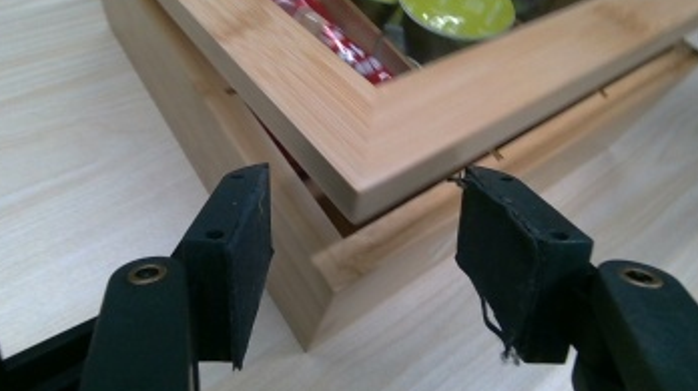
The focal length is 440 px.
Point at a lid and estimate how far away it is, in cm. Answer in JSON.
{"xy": [454, 1], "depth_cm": 19.5}
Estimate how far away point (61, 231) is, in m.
0.19
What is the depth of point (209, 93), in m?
0.15
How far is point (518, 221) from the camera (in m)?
0.08
